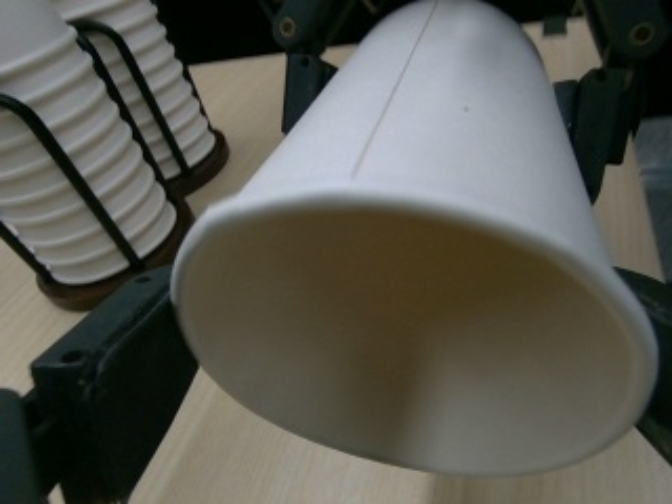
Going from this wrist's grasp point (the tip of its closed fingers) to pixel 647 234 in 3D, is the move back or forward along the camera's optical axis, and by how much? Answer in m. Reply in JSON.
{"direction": "forward", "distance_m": 0.109}

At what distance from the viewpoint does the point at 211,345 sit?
0.080m

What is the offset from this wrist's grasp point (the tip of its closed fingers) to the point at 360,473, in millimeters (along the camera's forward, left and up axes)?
(58, 4, -76)

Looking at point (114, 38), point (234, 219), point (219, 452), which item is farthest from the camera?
point (114, 38)

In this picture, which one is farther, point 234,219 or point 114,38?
point 114,38

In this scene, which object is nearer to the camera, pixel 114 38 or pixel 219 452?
pixel 219 452

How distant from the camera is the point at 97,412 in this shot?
0.065 meters

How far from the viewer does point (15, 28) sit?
20.5 cm

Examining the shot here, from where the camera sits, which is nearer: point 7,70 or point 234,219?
point 234,219

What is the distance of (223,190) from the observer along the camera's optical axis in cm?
34.9

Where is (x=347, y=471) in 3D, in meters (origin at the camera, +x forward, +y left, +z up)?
(0.173, -0.004, -0.084)

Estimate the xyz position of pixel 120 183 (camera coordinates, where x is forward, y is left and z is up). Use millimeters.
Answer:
(257, 120, 38)

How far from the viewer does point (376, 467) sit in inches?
6.76

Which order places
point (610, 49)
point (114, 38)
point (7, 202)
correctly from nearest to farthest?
point (610, 49)
point (7, 202)
point (114, 38)

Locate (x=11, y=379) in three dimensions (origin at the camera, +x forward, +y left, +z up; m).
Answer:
(0.254, 0.179, -0.070)

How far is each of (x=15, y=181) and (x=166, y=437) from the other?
148 millimetres

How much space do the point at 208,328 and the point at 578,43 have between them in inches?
17.05

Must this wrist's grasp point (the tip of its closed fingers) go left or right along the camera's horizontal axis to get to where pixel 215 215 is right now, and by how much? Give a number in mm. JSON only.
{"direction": "left", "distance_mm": 29}

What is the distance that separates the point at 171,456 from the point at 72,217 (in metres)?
0.138

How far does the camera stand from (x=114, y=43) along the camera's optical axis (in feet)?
0.915

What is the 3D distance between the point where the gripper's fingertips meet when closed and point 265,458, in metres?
0.113

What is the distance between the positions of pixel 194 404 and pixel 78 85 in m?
0.168

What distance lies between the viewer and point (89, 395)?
0.064 meters

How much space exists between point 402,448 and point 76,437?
55 mm

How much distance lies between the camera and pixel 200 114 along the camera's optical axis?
35.6cm

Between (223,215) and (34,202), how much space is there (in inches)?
8.98

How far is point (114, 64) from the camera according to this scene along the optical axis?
0.287m
